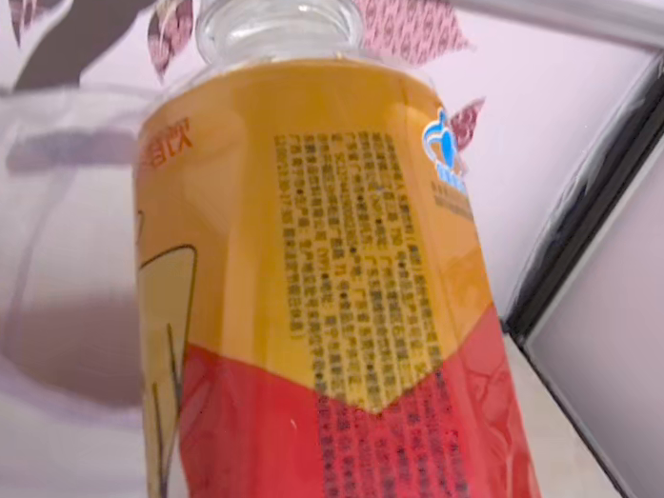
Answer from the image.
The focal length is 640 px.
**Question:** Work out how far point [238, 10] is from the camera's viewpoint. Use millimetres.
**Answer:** 120

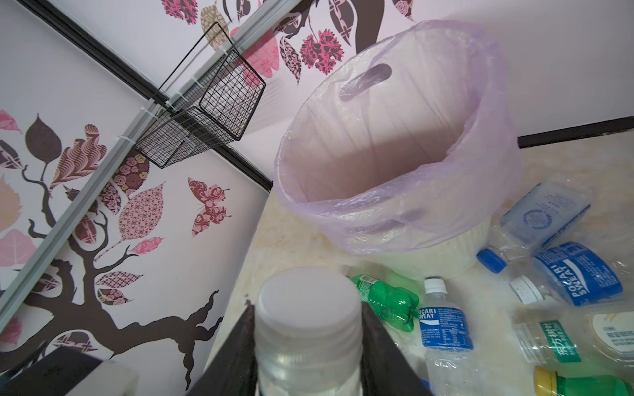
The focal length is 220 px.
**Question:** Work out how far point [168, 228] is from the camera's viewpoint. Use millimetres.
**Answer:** 652

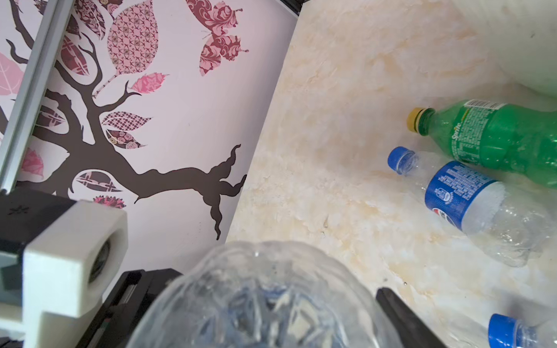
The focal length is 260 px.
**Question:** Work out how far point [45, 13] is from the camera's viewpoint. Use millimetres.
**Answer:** 424

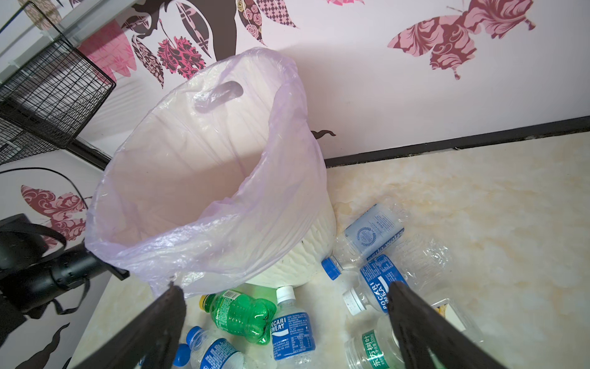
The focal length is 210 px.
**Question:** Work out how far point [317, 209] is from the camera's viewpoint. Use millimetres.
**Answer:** 212

